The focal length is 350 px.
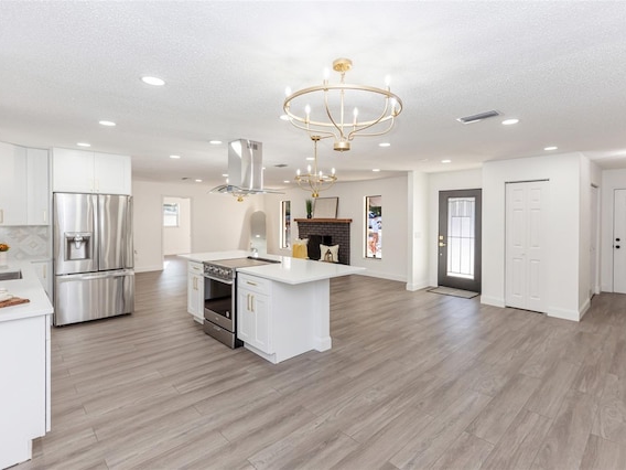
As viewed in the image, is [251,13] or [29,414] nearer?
[251,13]

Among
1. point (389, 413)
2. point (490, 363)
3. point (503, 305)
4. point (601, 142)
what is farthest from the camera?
point (503, 305)

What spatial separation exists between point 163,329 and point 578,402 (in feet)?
14.9

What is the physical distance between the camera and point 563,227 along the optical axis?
490cm

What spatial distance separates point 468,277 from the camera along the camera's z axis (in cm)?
677

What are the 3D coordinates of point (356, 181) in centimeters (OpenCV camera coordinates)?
(113, -137, 882)

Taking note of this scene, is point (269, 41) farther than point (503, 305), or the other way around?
point (503, 305)

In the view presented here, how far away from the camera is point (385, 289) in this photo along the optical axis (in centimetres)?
708

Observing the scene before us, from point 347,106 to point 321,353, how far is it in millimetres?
2544

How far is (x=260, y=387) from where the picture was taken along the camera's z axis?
9.96 ft

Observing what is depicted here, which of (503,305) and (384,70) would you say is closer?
(384,70)

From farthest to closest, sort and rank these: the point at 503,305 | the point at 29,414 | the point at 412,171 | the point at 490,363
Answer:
1. the point at 412,171
2. the point at 503,305
3. the point at 490,363
4. the point at 29,414

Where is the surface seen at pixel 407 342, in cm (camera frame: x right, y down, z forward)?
(112, 127, 406)

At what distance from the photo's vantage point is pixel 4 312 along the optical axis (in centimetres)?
215

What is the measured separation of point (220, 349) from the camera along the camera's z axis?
394 cm

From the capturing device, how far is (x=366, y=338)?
13.9ft

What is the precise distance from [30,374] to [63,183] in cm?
352

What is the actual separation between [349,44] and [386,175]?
6154 mm

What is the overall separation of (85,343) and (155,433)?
2.35 meters

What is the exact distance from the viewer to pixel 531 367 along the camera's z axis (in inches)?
131

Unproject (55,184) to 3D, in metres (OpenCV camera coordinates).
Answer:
(-3.45, -0.67, 4.82)

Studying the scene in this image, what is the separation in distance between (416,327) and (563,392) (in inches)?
75.5

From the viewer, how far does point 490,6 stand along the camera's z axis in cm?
153
